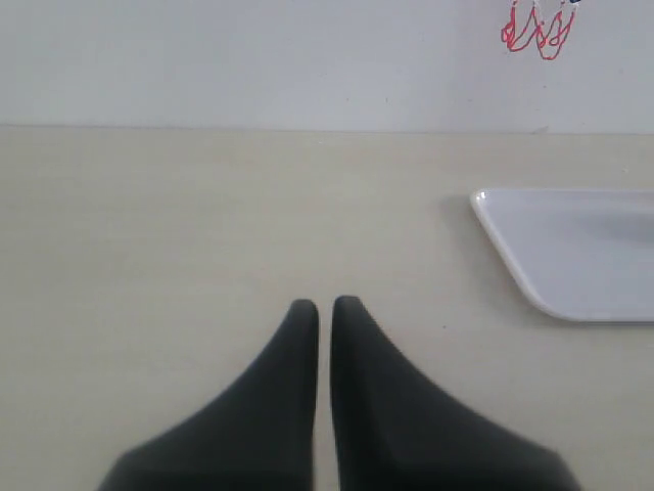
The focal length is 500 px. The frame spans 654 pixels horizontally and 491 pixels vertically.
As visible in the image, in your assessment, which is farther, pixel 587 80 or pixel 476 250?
pixel 587 80

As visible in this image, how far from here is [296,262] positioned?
439 millimetres

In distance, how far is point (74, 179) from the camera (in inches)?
21.49

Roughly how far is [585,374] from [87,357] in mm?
343

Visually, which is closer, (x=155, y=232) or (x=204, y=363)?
(x=204, y=363)

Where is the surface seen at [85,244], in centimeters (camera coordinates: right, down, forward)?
(-21.3, 2.0, 45.0)

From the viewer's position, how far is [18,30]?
1.956 feet

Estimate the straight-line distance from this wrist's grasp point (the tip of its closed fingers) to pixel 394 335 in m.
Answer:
0.256

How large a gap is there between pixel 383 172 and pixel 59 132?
0.419 meters

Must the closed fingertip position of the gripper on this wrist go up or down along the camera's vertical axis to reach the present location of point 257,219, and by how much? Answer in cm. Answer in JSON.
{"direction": "up", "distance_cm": 3.5}

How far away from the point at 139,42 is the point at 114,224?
0.258 meters

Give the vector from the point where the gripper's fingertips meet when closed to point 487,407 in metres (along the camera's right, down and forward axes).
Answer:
(0.103, 0.086, 0.205)

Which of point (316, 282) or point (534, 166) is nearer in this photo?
point (316, 282)

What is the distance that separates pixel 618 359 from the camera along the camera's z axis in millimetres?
363

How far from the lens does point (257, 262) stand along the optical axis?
437 millimetres

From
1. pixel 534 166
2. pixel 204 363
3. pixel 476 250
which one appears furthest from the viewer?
pixel 534 166

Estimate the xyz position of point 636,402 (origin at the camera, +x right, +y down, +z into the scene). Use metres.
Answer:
(0.204, 0.118, 0.334)

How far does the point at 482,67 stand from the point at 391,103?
0.407 feet

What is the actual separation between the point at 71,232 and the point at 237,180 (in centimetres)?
17.6

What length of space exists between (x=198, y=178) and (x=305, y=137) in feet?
0.568

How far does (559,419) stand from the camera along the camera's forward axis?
1.052ft

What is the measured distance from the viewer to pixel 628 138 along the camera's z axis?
0.729 meters

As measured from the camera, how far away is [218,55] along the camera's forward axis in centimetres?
62.6

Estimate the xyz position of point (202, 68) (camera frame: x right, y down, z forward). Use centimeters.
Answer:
(-15.3, -19.4, 63.4)

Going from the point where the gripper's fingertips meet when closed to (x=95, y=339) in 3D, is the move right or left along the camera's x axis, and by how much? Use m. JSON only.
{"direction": "left", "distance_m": 0.166}

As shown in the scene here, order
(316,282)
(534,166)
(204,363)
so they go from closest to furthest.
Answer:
(204,363)
(316,282)
(534,166)

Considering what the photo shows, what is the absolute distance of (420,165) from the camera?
2.030ft
